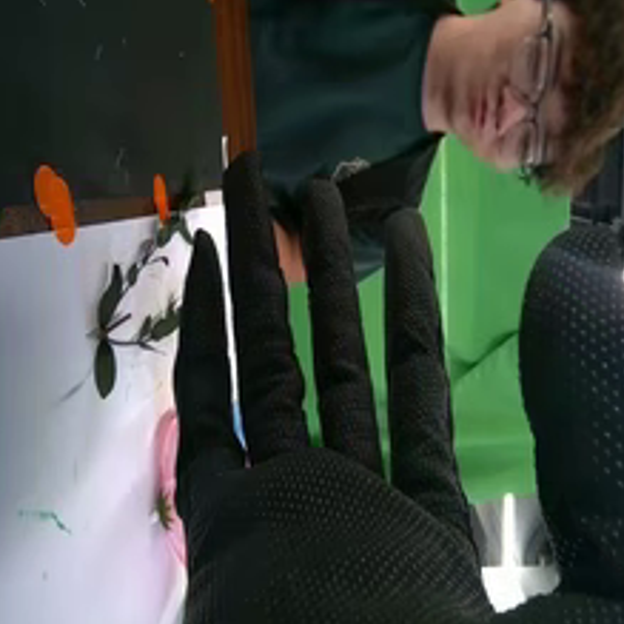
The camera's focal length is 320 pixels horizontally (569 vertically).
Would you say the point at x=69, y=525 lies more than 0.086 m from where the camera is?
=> yes
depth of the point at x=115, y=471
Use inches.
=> 7.1
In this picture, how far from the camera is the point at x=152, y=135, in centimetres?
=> 21.9
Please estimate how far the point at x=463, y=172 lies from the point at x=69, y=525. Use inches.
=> 55.3
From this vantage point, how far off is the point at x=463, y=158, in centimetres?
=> 128.8
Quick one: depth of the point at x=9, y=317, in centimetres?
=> 13.0
